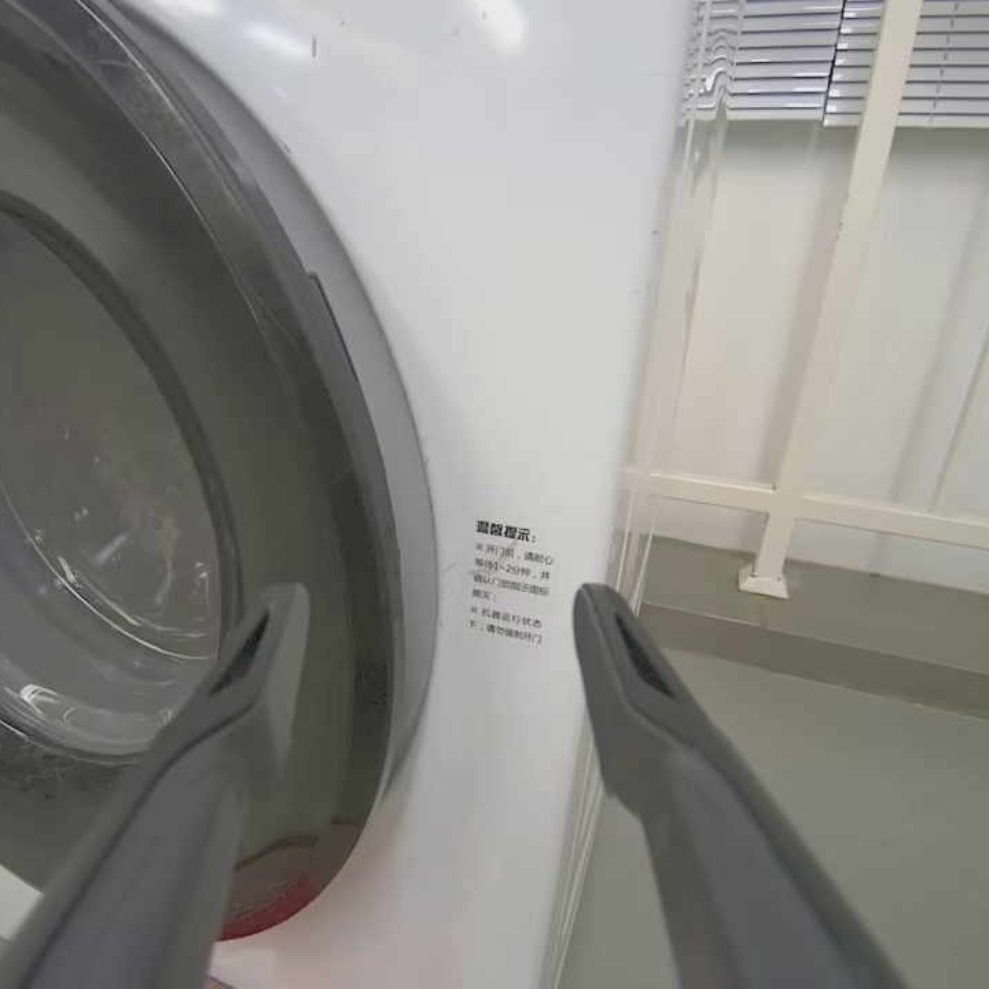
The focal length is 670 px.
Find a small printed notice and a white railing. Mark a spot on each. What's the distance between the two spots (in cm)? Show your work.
Small printed notice: pixel (513, 602), depth ≈ 24.4 cm
White railing: pixel (782, 499), depth ≈ 99.5 cm
Offset across the image ≈ 52.9 cm
Depth offset = 99.5 - 24.4 = 75.1 cm
Total distance = √(offset across the image² + depth offset²) = √(52.9² + 75.1²) = 91.9 cm
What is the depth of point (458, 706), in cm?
27.0
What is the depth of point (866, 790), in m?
0.779
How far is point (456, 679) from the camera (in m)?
0.266
